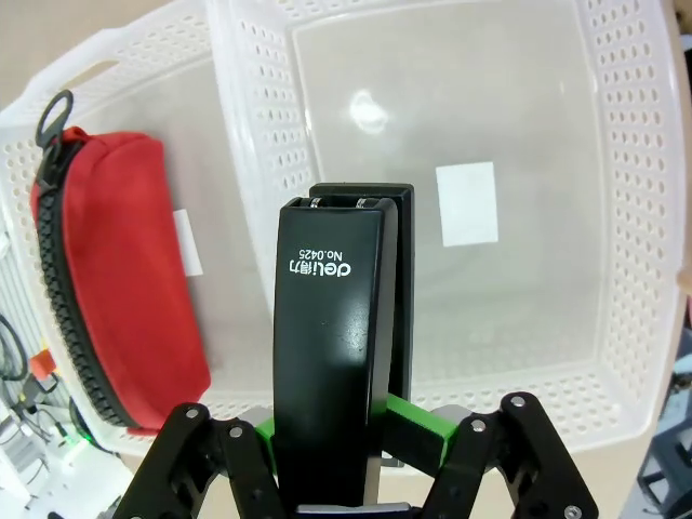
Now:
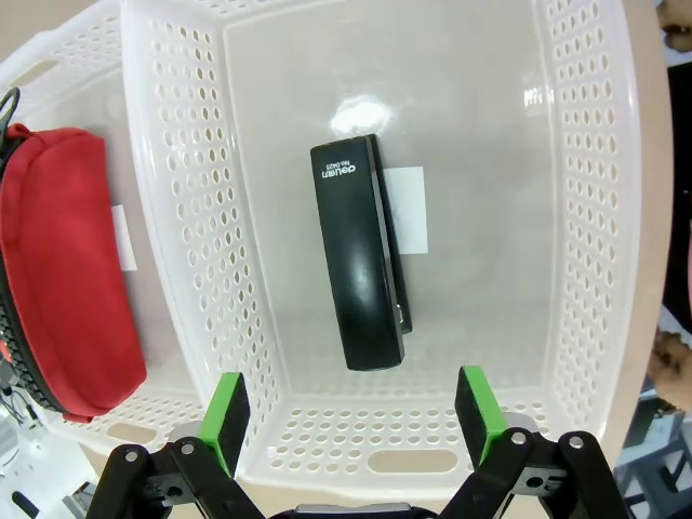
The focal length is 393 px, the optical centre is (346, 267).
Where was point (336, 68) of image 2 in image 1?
[409, 72]
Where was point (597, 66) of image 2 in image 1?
[643, 75]
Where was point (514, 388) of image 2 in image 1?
[571, 362]
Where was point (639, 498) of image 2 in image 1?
[658, 476]
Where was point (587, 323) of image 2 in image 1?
[639, 295]
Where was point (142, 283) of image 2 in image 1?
[208, 288]
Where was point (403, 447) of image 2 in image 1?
hidden
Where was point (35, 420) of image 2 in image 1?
[65, 437]
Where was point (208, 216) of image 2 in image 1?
hidden
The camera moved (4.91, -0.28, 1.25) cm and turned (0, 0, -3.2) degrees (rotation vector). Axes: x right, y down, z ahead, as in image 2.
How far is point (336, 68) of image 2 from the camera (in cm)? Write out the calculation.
Same point in image 1: (409, 72)
Lens distortion: too large to triangulate
Estimated depth ≈ 19.9 cm
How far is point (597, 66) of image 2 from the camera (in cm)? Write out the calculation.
Same point in image 1: (643, 75)
Lens distortion: too large to triangulate
Estimated depth ≈ 12.9 cm
